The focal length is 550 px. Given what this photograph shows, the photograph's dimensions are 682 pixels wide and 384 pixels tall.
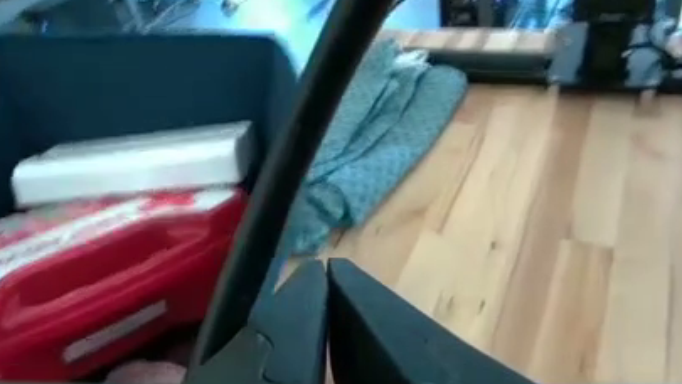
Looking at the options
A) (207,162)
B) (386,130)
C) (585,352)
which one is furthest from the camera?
(386,130)

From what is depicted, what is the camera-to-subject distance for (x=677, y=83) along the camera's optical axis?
723 mm

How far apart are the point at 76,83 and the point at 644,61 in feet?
2.259

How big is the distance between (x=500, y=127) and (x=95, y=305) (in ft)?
1.856

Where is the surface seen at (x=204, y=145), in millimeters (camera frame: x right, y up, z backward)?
(-104, 35, -405)

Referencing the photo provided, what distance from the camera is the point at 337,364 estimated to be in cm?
9.3

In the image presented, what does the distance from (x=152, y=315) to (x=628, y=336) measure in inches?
14.82

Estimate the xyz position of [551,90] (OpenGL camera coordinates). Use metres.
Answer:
(0.284, 0.140, -0.780)

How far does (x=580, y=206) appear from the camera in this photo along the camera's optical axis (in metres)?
0.596

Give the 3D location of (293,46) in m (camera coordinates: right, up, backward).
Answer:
(-0.288, 0.863, -3.215)

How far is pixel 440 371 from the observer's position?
6.5 centimetres

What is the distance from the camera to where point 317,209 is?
1.948 feet

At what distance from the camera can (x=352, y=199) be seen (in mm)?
602

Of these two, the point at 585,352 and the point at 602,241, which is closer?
the point at 585,352

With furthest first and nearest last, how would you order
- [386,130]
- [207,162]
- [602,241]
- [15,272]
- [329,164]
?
[386,130], [329,164], [602,241], [207,162], [15,272]

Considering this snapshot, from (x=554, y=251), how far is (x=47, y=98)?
49.0 centimetres

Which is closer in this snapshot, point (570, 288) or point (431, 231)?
point (570, 288)

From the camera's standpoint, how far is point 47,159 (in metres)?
0.425

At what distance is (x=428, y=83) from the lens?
0.793m

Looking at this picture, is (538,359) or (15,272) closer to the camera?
(15,272)

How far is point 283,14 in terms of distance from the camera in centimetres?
367.7

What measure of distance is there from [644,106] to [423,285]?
0.400 m
